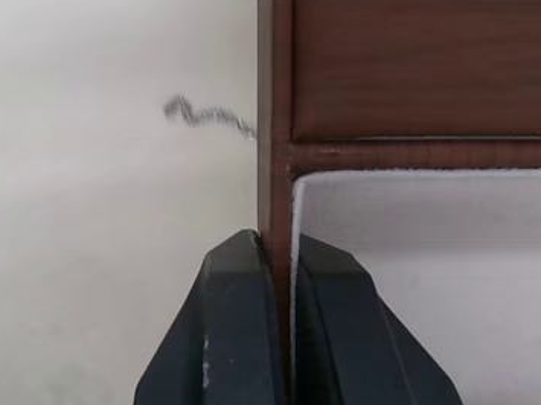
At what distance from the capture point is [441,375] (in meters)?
0.067

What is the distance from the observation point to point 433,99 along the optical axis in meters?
0.086

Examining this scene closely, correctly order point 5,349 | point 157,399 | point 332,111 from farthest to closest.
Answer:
1. point 5,349
2. point 332,111
3. point 157,399

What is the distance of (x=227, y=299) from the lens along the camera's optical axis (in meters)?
0.072

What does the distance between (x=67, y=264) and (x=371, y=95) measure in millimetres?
139

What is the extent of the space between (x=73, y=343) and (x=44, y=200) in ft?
0.157

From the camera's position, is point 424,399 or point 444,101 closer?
point 424,399

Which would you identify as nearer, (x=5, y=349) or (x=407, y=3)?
(x=407, y=3)

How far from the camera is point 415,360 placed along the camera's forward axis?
0.224 feet

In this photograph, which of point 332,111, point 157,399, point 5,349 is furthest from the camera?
point 5,349

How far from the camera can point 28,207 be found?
7.53 inches

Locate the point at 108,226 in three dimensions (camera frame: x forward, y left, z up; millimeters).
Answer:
(195, 54, -8)

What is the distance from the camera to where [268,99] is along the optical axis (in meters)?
0.087

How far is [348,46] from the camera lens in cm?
8.5

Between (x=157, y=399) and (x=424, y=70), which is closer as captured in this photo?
(x=157, y=399)

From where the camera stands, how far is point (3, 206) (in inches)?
7.48

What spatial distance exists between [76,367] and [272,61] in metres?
0.144

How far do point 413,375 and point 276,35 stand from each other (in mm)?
48

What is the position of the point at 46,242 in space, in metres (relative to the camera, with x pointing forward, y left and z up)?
(0.192, 0.074, -0.013)

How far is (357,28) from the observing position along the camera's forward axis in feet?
0.280

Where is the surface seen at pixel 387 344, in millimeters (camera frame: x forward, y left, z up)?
(68, -13, -16)

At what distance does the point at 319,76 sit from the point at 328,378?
0.041 metres
